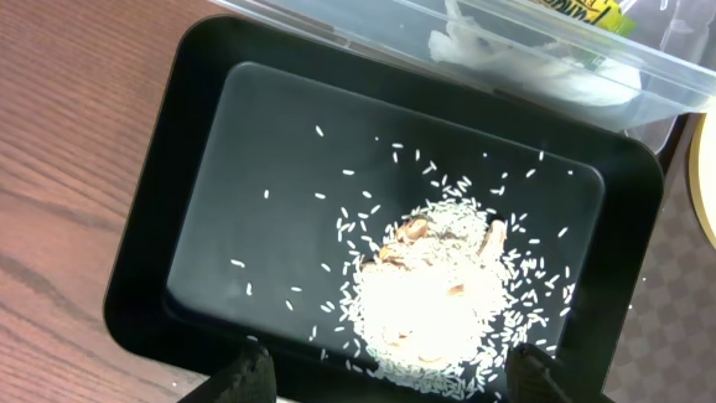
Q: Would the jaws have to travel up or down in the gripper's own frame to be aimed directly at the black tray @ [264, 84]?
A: up
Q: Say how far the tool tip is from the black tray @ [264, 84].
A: around 20.7 cm
